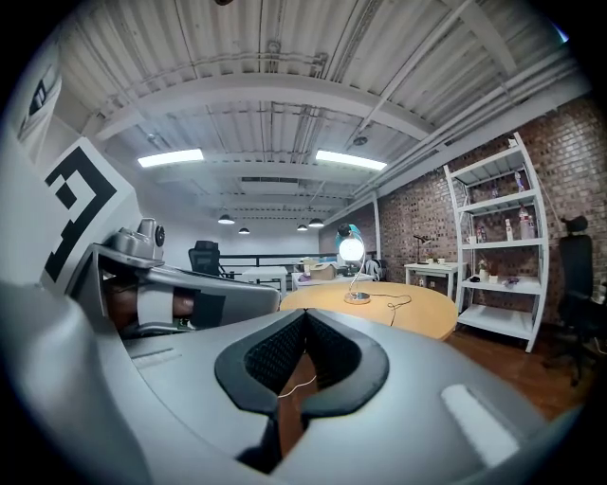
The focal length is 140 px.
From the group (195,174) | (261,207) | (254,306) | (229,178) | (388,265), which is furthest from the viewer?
(261,207)

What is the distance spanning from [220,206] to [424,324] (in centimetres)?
551.1

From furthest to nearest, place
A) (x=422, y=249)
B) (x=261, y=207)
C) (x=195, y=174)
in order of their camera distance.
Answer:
(x=261, y=207)
(x=195, y=174)
(x=422, y=249)

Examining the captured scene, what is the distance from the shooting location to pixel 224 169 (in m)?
2.676

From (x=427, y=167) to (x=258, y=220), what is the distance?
5.123 metres

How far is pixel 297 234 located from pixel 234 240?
2.365 m

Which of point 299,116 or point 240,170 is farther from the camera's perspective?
point 240,170

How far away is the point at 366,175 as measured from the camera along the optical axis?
337.8 centimetres

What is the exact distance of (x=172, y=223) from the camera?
330.6 centimetres

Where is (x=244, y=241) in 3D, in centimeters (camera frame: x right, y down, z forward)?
(-225.7, 10.8, 505.7)

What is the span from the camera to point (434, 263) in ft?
5.867

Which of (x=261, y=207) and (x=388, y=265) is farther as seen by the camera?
(x=261, y=207)

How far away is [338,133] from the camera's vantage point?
2.074m

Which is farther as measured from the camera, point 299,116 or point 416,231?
point 416,231

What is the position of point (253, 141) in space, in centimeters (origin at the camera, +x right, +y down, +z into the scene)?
(-92.4, -174.0, 220.3)

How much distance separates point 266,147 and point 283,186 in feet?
3.537

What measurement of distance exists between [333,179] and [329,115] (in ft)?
5.219

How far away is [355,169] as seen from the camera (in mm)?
3245

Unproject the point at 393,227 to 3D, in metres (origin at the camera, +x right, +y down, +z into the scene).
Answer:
(2.036, -0.240, 2.997)

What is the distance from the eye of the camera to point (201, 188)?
12.388 feet

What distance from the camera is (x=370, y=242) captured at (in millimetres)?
3862

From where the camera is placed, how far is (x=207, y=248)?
201.0 cm

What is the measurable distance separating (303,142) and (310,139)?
157mm
